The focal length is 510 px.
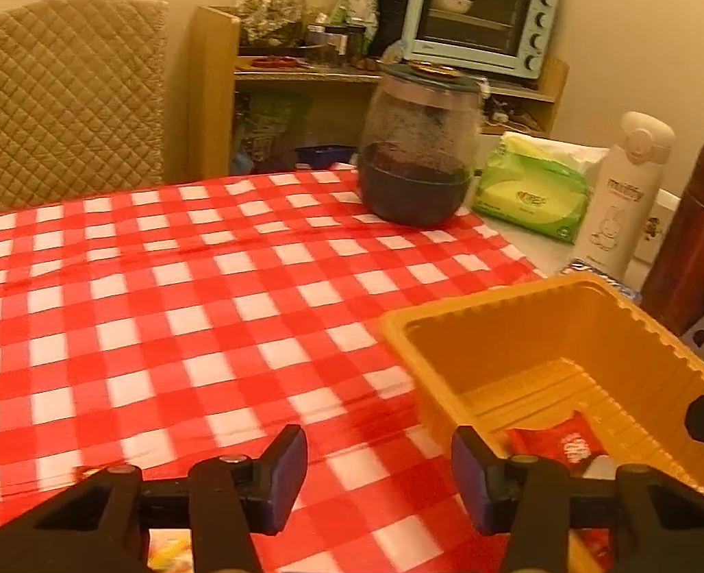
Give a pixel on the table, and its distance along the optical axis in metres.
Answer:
[120, 302], 0.369 metres

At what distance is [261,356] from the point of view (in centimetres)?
34.8

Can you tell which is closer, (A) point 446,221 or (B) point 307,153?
(A) point 446,221

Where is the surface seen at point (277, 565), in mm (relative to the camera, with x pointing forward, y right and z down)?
(223, -38, 136)

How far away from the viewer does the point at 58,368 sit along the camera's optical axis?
0.306 m

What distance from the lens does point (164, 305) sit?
374 mm

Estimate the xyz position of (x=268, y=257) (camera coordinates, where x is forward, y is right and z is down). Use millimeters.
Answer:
(444, -74, -26)

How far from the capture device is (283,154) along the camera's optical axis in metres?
1.314

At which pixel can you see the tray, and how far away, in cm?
(531, 316), 35.1 cm

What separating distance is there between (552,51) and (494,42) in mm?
193

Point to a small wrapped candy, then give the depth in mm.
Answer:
(171, 556), 209 mm

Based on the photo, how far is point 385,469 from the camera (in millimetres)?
281

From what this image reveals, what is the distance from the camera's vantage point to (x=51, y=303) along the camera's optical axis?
0.354 meters

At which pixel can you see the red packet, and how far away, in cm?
(559, 443), 28.2 cm

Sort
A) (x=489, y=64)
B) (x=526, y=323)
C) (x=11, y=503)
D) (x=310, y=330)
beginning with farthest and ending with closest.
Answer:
(x=489, y=64), (x=310, y=330), (x=526, y=323), (x=11, y=503)

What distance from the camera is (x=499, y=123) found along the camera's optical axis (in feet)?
4.174

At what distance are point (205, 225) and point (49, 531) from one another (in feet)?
1.460

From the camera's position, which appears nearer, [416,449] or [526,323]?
[416,449]

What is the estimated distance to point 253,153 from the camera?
1.254m

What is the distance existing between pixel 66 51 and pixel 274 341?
0.878m

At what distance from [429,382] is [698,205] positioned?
1.114 ft
